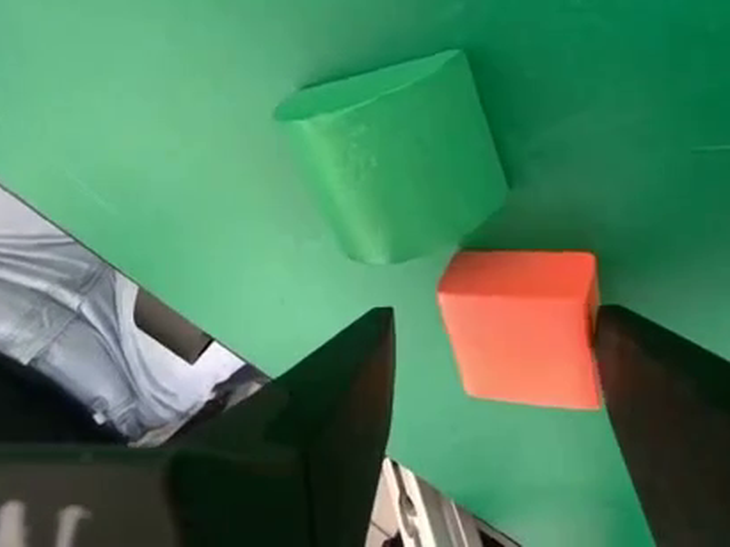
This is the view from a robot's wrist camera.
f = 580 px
Which is horizontally closer to the left edge of the image, the red cube @ column 523, row 329 or the green half-round block @ column 396, row 155? Return JSON.
Answer: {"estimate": "the green half-round block"}
Tap the red cube @ column 523, row 329 on its left side, camera view. Does the red cube @ column 523, row 329 end up closer or farther, relative to the green half-round block @ column 396, row 155? Return JSON.
Answer: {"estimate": "farther"}
